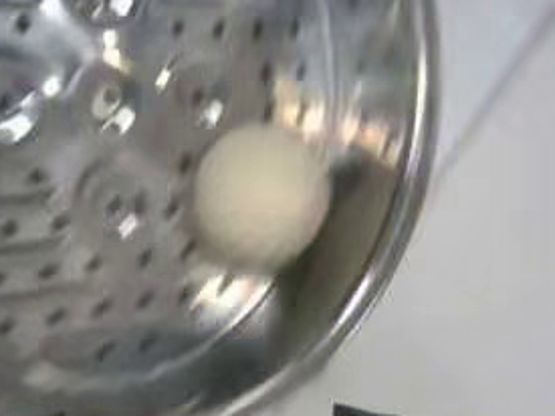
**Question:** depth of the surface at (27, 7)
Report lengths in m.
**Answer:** 0.297 metres

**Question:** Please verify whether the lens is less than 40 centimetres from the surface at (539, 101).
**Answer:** nope

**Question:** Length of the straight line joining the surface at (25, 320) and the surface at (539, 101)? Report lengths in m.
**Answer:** 0.547 metres

